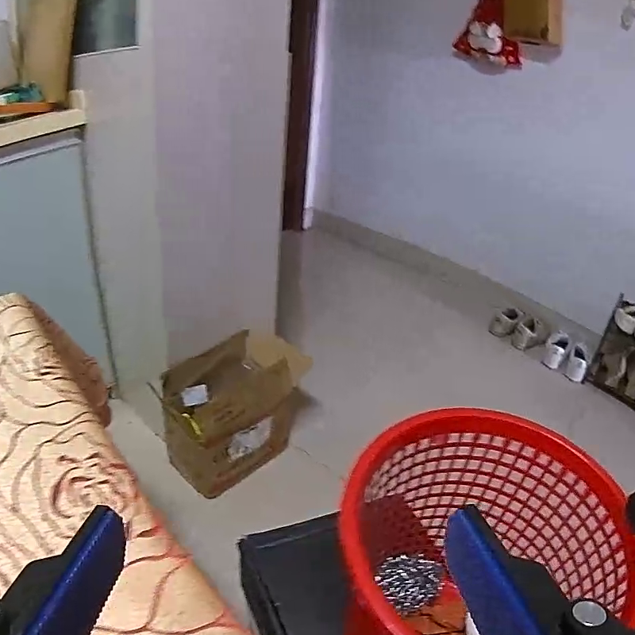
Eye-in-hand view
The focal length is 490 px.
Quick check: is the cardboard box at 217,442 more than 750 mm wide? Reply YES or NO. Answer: NO
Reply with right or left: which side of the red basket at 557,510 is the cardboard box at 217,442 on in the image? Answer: left
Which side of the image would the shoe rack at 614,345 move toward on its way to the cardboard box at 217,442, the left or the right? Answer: left
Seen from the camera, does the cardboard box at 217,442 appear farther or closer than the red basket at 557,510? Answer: farther
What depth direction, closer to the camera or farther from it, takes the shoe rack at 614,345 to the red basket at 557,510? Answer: closer
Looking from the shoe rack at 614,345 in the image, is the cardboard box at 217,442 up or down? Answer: down
